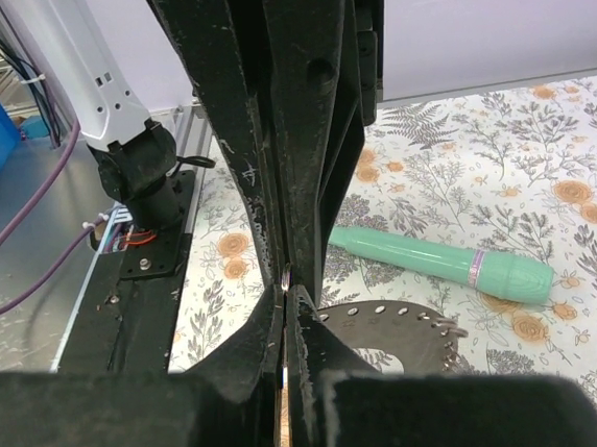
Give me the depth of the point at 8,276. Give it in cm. 57.9
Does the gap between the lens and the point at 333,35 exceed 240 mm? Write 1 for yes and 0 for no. 0
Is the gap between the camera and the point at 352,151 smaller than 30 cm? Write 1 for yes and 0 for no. 1
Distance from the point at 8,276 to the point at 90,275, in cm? 12.5
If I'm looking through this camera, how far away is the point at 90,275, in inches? 21.8
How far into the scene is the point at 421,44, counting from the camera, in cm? 76.4
